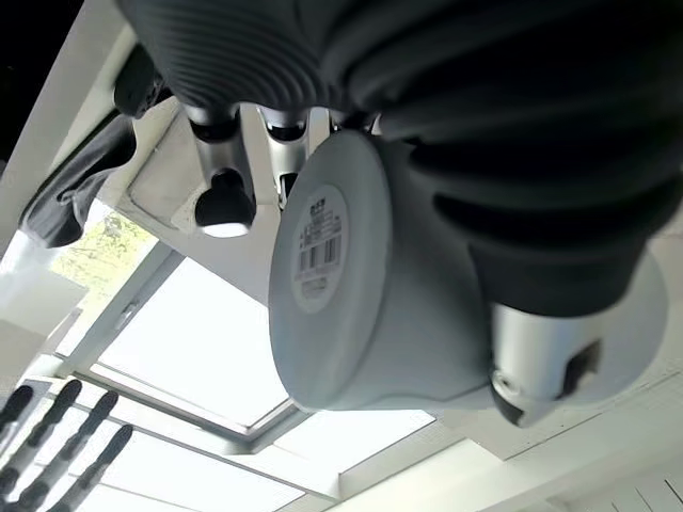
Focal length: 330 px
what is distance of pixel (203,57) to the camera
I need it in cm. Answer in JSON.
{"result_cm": 7.3}
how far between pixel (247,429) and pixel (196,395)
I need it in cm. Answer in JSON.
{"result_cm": 36.0}
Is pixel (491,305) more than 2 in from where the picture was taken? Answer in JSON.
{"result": true}
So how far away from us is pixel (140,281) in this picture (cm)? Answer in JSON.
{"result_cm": 149.5}
